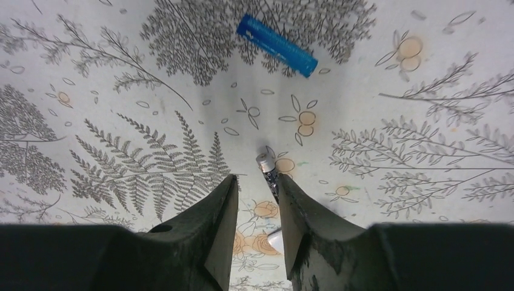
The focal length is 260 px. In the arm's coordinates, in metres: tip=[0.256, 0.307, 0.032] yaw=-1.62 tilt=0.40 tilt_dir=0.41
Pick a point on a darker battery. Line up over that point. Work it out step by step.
Darker battery: at (267, 171)
Going straight down, the gripper lands at: (264, 159)
Error right in the picture ≈ 0.002 m
Error up in the picture ≈ -0.008 m
Picture right, in the arm's axes = (cos(yaw), sin(yaw)) = (cos(-1.62), sin(-1.62)) = (-0.049, -0.999)
Picture up, in the arm's axes = (-sin(yaw), cos(yaw)) = (0.999, -0.049)
Move = error right × picture right + error up × picture up = 0.002 × (-0.049, -0.999) + (-0.008) × (0.999, -0.049) = (-0.008, -0.002) m
Goal = tip + move = (0.256, 0.307) + (-0.008, -0.002) = (0.248, 0.305) m
Length of the move = √((-0.008)² + (-0.002)²) = 0.008 m
Lined up already (within 0.02 m)? 0.008 < 0.02, so yes
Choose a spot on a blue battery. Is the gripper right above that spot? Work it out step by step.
Blue battery: at (277, 45)
Going straight down, the gripper lands at: (264, 159)
Error right in the picture ≈ 0.007 m
Error up in the picture ≈ 0.070 m
Picture right, in the arm's axes = (cos(yaw), sin(yaw)) = (cos(-1.62), sin(-1.62)) = (-0.049, -0.999)
Picture up, in the arm's axes = (-sin(yaw), cos(yaw)) = (0.999, -0.049)
Move = error right × picture right + error up × picture up = 0.007 × (-0.049, -0.999) + 0.070 × (0.999, -0.049) = (0.070, -0.010) m
Goal = tip + move = (0.256, 0.307) + (0.070, -0.010) = (0.326, 0.297) m
Length of the move = √(0.070² + (-0.010)²) = 0.071 m
Lined up (within 0.02 m)? 0.071 ≥ 0.02, so no
